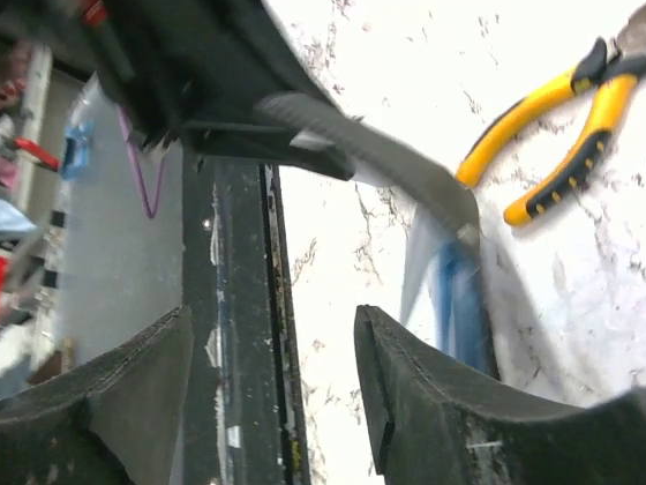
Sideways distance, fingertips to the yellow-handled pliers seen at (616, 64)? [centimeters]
16.1 cm to the right to line up with the yellow-handled pliers seen at (616, 64).

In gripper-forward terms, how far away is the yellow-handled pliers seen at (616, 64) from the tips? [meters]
About 0.127 m along the axis.

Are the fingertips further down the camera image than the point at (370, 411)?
No.

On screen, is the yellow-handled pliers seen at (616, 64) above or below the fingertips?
The yellow-handled pliers seen at (616, 64) appears above the fingertips in the picture.

